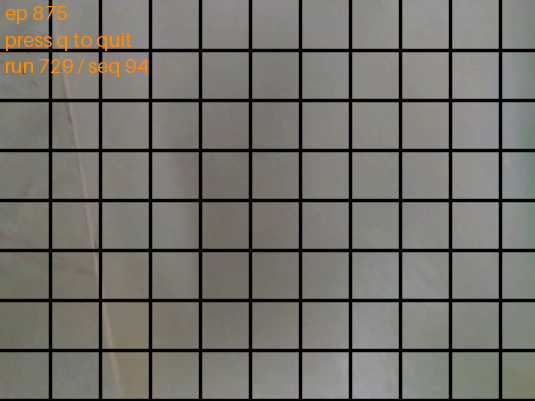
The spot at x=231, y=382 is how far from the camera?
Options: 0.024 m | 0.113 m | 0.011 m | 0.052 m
0.113 m
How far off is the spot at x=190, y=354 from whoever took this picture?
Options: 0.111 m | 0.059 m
0.111 m
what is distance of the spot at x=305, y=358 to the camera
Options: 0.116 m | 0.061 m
0.116 m
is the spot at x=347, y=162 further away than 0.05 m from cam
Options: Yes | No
Yes
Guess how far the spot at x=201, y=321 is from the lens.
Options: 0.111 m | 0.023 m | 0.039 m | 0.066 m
0.111 m
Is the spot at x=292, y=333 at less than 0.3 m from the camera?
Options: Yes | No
Yes
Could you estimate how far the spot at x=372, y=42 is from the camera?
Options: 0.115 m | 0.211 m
0.115 m
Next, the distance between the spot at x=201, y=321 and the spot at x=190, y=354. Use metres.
0.007 m
